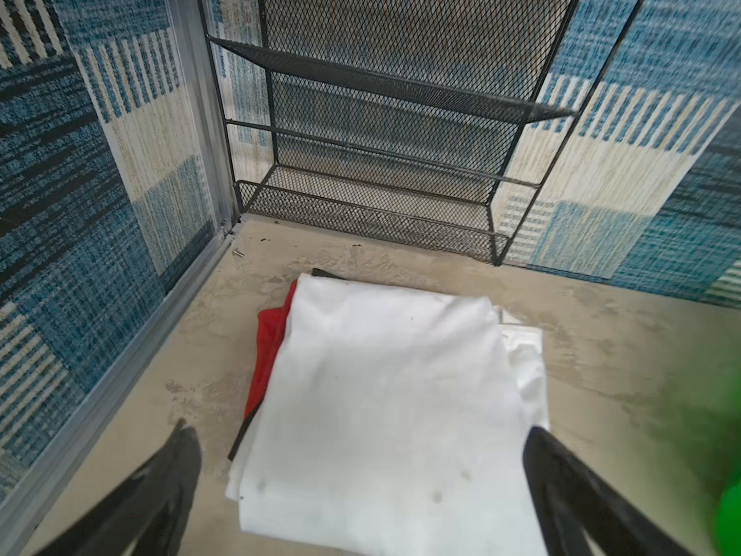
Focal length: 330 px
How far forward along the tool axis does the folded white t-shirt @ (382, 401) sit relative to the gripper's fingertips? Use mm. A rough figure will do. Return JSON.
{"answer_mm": 124}
